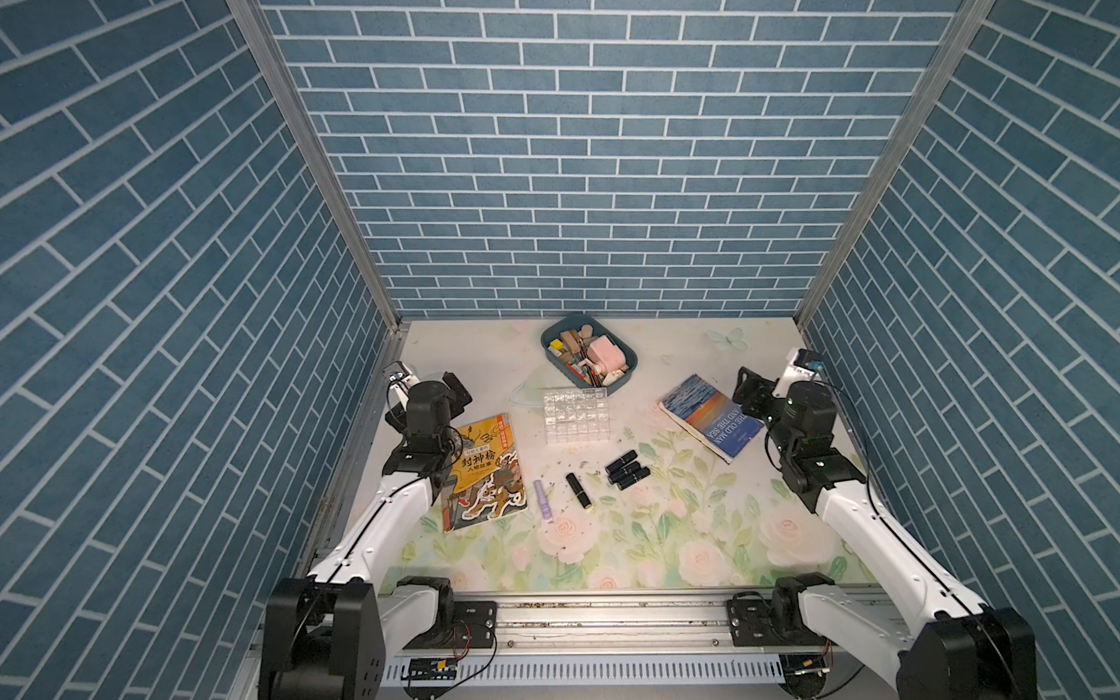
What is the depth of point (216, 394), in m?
0.658
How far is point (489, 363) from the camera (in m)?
1.124
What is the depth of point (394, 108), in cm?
83.6
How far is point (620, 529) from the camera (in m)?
0.863
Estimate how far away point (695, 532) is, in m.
0.860
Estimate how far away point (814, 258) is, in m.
1.117
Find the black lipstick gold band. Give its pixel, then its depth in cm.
(584, 499), 89.7 cm
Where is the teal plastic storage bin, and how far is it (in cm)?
(583, 349), 111.7 cm
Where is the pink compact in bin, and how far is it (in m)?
(602, 351), 1.068 m
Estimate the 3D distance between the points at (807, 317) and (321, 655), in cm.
129.5
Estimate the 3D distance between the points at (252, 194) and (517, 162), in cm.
48.4
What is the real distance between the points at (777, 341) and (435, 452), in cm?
97.7
